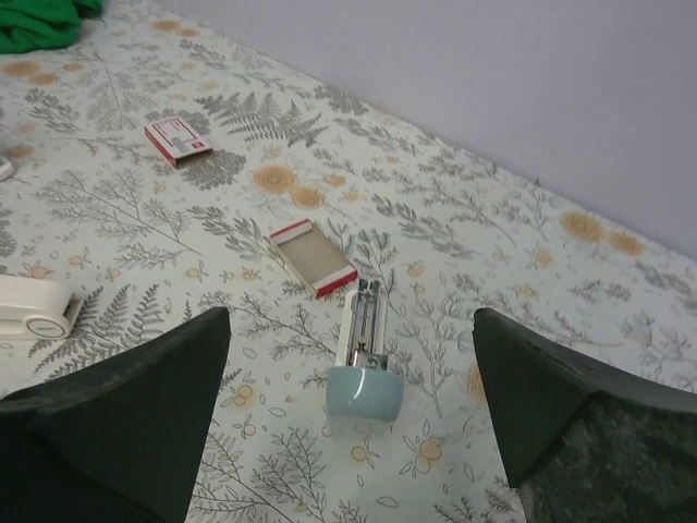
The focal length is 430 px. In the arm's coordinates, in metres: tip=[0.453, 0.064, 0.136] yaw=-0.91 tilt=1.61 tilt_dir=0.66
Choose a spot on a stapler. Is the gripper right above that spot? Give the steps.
Stapler: pixel (39, 309)
Where the gripper would land: (329, 450)
Gap right in the picture ≈ -0.178 m
Gap up in the picture ≈ 0.064 m
Picture right, in the arm's axes = (cos(yaw), sin(yaw)) = (cos(-0.91), sin(-0.91)) = (0.614, -0.790)
Picture up, in the arm's axes = (-sin(yaw), cos(yaw)) = (0.790, 0.614)
Move = gap right * picture right + gap up * picture up = -0.178 * (0.614, -0.790) + 0.064 * (0.790, 0.614) = (-0.059, 0.180) m
New position = tip + move = (0.453, 0.064) + (-0.059, 0.180) = (0.394, 0.244) m
Distance to move = sqrt((-0.059)^2 + 0.180^2) = 0.189 m
Lined up (within 0.02 m)? 0.189 >= 0.02, so no
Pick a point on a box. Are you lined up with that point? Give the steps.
Box: pixel (175, 138)
Where the gripper would land: (329, 450)
Gap right in the picture ≈ -0.159 m
Gap up in the picture ≈ 0.278 m
Picture right, in the arm's axes = (cos(yaw), sin(yaw)) = (cos(-0.91), sin(-0.91)) = (0.614, -0.790)
Picture up, in the arm's axes = (-sin(yaw), cos(yaw)) = (0.790, 0.614)
Move = gap right * picture right + gap up * picture up = -0.159 * (0.614, -0.790) + 0.278 * (0.790, 0.614) = (0.122, 0.296) m
New position = tip + move = (0.453, 0.064) + (0.122, 0.296) = (0.575, 0.360) m
Distance to move = sqrt(0.122^2 + 0.296^2) = 0.320 m
Lined up (within 0.02 m)? 0.320 >= 0.02, so no
